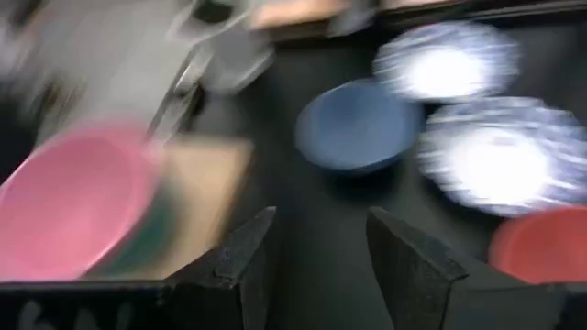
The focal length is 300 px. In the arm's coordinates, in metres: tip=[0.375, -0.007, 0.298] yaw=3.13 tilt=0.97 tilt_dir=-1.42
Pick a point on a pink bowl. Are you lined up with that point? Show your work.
Pink bowl: at (78, 192)
Where the gripper would land, going straight down: (364, 325)
Offset right in the image ≈ -0.243 m
Offset up in the image ≈ 0.092 m
Image right, in the arm's axes = (cos(yaw), sin(yaw)) = (cos(3.13), sin(3.13)) = (-1.000, 0.012)
Image up, in the arm's axes = (-sin(yaw), cos(yaw)) = (-0.012, -1.000)
Move = offset right * image right + offset up * image up = -0.243 * (-1.000, 0.012) + 0.092 * (-0.012, -1.000) = (0.242, -0.095) m
New position = tip + move = (0.375, -0.007) + (0.242, -0.095) = (0.617, -0.102) m
Length of the move = sqrt(0.242^2 + (-0.095)^2) = 0.260 m
Lined up (within 0.02 m)? 0.260 >= 0.02, so no
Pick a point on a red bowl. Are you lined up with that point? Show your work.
Red bowl: at (538, 243)
Where the gripper would land, going straight down: (364, 325)
Offset right in the image ≈ 0.202 m
Offset up in the image ≈ 0.071 m
Image right, in the arm's axes = (cos(yaw), sin(yaw)) = (cos(3.13), sin(3.13)) = (-1.000, 0.012)
Image up, in the arm's axes = (-sin(yaw), cos(yaw)) = (-0.012, -1.000)
Move = offset right * image right + offset up * image up = 0.202 * (-1.000, 0.012) + 0.071 * (-0.012, -1.000) = (-0.203, -0.069) m
New position = tip + move = (0.375, -0.007) + (-0.203, -0.069) = (0.172, -0.076) m
Length of the move = sqrt((-0.203)^2 + (-0.069)^2) = 0.214 m
Lined up (within 0.02 m)? 0.214 >= 0.02, so no
